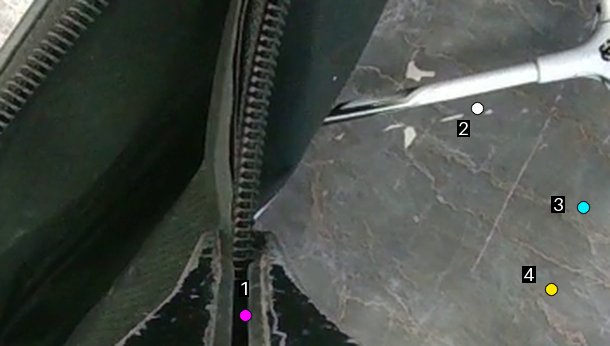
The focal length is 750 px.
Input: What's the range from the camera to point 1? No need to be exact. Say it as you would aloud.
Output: ten centimetres
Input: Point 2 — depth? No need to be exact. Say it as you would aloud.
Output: twenty-nine centimetres
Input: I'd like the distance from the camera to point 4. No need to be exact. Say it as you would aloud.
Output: twenty-seven centimetres
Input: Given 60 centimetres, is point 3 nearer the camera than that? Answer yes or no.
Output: yes
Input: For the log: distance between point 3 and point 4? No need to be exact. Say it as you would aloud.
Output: three centimetres
